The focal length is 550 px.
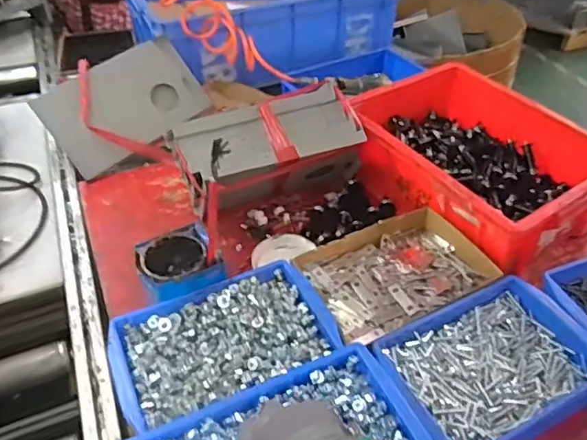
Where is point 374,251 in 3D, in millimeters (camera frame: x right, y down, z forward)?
(125, 48, 831)

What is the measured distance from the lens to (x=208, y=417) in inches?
23.55

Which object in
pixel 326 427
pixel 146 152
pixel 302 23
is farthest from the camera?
pixel 302 23

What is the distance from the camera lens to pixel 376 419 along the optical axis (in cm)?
58.4

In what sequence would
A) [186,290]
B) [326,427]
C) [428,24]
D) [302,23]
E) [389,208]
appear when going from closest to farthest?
1. [326,427]
2. [186,290]
3. [389,208]
4. [302,23]
5. [428,24]

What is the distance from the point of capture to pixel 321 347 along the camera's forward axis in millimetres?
669

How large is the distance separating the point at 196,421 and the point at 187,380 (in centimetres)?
6.0

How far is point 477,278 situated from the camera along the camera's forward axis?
2.588 feet

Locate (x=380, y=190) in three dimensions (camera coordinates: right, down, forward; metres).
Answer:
(0.154, -0.052, 0.949)

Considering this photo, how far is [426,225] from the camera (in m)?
0.870

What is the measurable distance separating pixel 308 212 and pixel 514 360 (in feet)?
1.340

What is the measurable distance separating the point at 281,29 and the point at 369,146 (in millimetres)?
457

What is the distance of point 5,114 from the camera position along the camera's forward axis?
1.219 m

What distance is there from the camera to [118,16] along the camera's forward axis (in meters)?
1.666

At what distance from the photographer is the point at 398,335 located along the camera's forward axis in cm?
68.5

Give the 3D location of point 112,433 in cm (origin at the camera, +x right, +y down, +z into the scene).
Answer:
(-21.5, 25.6, 68.9)

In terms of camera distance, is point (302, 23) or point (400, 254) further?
point (302, 23)

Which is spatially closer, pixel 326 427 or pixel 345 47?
pixel 326 427

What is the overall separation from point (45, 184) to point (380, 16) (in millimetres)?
835

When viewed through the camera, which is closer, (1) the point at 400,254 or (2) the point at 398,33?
(1) the point at 400,254

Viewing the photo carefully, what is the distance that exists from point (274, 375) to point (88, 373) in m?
0.269

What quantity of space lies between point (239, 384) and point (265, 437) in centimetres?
15.2

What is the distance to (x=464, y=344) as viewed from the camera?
0.686 metres
